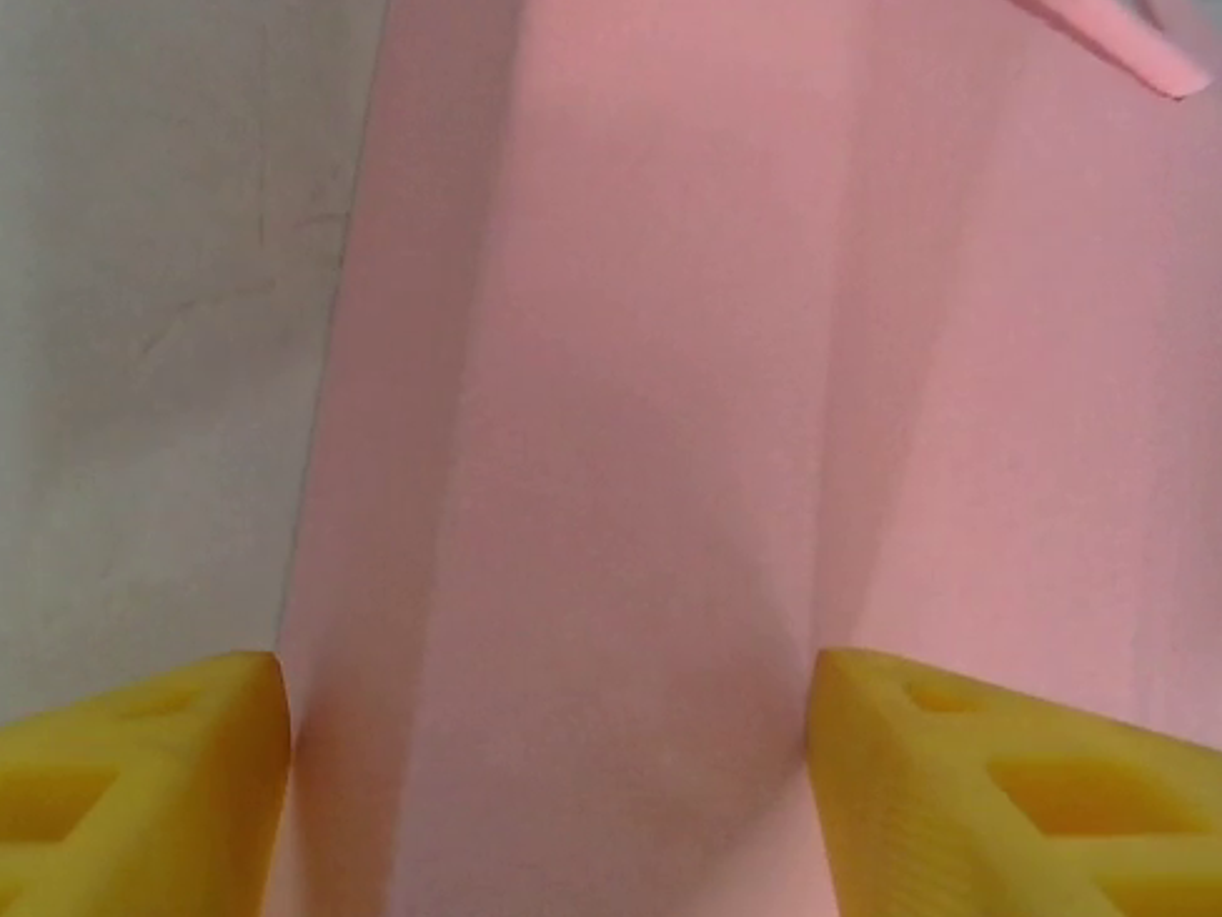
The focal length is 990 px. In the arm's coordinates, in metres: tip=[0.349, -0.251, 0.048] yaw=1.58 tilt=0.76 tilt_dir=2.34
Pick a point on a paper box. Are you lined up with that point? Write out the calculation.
Paper box: at (802, 357)
Spot straight below the gripper: (544, 706)
Offset right in the image ≈ 0.023 m
Offset up in the image ≈ 0.033 m
Image right, in the arm's axes = (cos(yaw), sin(yaw)) = (cos(1.58), sin(1.58)) = (-0.009, 1.000)
Image up, in the arm's axes = (-sin(yaw), cos(yaw)) = (-1.000, -0.009)
Move = offset right * image right + offset up * image up = 0.023 * (-0.009, 1.000) + 0.033 * (-1.000, -0.009) = (-0.033, 0.023) m
Target = tip + move = (0.349, -0.251) + (-0.033, 0.023) = (0.316, -0.228) m
Length of the move = sqrt((-0.033)^2 + 0.023^2) = 0.040 m
Lined up (within 0.02 m)? 0.040 >= 0.02, so no
